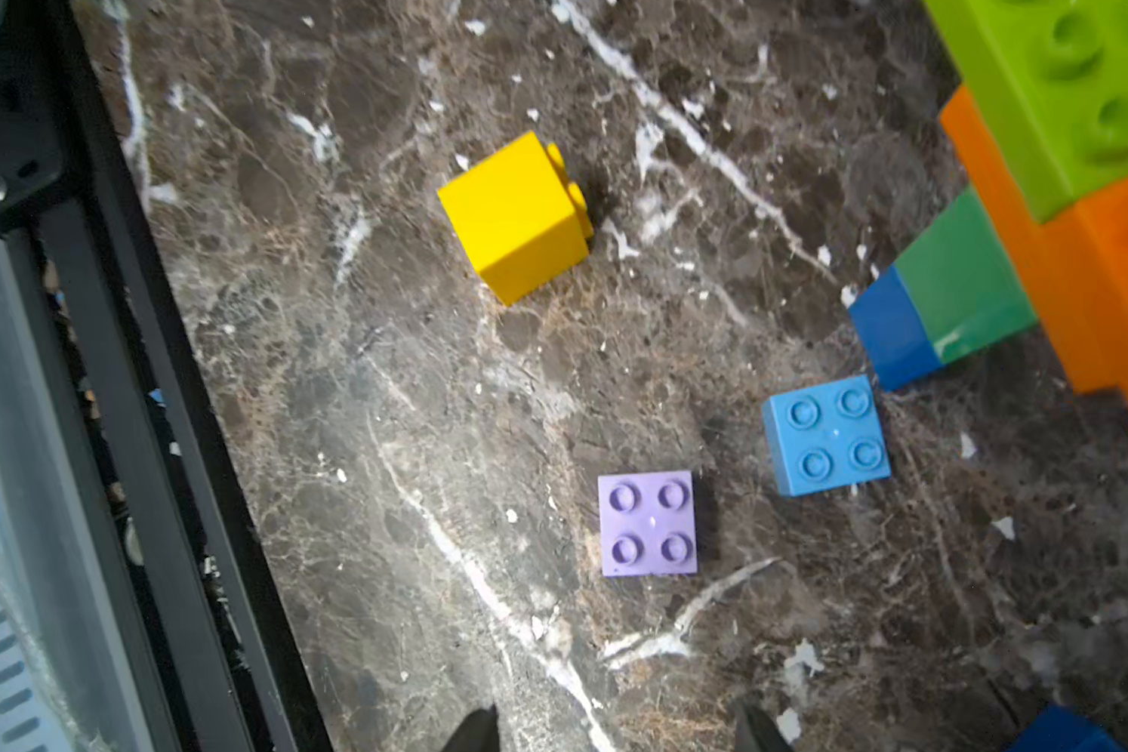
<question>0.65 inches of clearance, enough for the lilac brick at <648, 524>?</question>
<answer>Nope.</answer>
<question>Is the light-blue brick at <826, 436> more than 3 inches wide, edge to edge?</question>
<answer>Nope.</answer>
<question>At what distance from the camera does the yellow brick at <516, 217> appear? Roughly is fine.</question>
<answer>7 inches.</answer>
